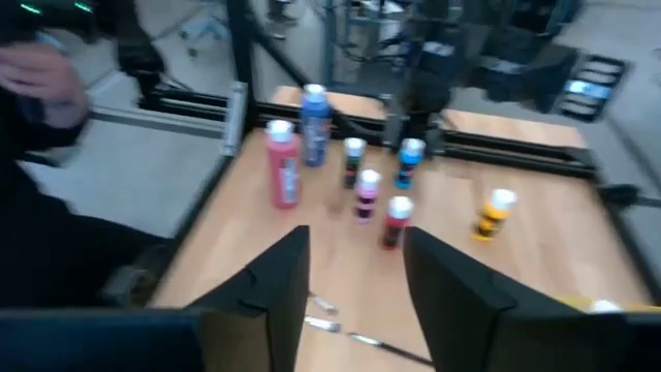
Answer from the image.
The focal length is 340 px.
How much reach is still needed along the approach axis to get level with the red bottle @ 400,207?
343 mm

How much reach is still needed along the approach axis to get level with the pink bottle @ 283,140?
393 mm

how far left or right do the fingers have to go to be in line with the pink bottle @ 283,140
79 mm left

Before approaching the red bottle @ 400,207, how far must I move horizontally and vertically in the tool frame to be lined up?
91 mm right / 145 mm down

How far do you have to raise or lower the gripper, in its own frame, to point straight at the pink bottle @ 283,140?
59 mm down

